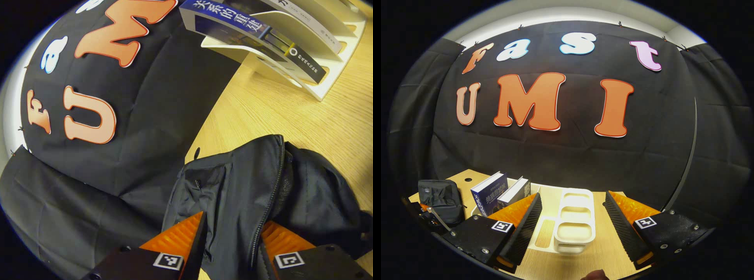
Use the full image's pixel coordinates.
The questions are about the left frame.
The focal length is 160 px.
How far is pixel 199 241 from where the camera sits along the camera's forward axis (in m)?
0.084

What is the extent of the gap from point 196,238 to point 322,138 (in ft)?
0.638

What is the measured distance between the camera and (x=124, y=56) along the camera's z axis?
503mm

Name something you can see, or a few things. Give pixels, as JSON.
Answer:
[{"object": "slotted cream bookshelf", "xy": [342, 65]}]

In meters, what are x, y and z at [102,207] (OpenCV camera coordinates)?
(-0.591, 0.474, 0.844)

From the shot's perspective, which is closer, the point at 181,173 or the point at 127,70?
the point at 181,173

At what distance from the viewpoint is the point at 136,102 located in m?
0.641

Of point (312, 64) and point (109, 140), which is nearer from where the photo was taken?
point (312, 64)

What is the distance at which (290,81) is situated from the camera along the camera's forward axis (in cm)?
19.0

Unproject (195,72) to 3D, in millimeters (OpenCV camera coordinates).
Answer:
(21, -302, 566)

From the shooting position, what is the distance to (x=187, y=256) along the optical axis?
0.214ft

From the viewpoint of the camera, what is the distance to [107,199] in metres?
0.914

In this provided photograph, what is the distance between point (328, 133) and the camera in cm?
13.5

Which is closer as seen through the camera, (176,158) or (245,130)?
(245,130)

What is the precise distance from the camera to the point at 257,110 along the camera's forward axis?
32.5 cm

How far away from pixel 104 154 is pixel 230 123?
72.1cm

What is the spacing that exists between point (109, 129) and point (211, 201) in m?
0.658

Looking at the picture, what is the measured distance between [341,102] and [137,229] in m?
1.088
